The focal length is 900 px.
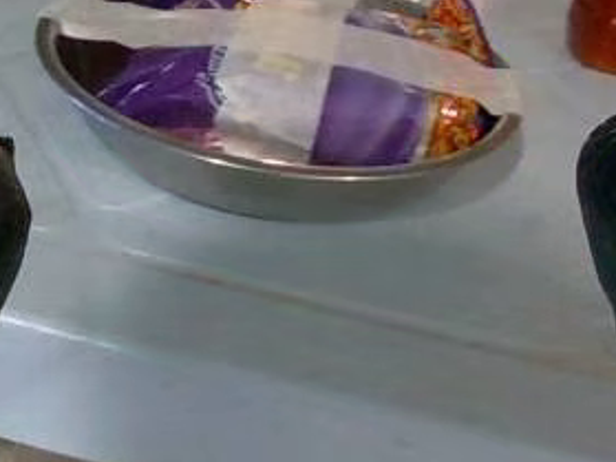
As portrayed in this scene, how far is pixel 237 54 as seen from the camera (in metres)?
0.26

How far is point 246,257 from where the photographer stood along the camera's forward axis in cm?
23.7

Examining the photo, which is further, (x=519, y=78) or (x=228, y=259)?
(x=519, y=78)

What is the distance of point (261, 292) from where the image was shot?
0.741ft

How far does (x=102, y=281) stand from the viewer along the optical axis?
8.67 inches

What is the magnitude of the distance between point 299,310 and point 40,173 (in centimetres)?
9.4

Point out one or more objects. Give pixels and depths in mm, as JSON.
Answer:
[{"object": "bowl", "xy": [283, 189], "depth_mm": 243}]

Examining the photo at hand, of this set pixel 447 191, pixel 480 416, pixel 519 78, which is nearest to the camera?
pixel 480 416

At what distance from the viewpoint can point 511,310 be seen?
0.23 meters

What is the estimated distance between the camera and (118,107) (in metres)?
0.26

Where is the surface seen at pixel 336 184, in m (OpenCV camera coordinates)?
(0.007, -0.013, 0.239)

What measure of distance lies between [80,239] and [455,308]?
0.323 ft

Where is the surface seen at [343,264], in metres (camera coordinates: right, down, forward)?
(0.009, 0.008, 0.240)

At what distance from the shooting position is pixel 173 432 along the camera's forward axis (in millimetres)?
205

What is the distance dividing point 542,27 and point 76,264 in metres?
0.27

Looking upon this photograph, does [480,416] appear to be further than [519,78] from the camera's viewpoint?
No

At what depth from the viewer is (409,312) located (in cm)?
22.7

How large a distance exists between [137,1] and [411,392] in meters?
0.19
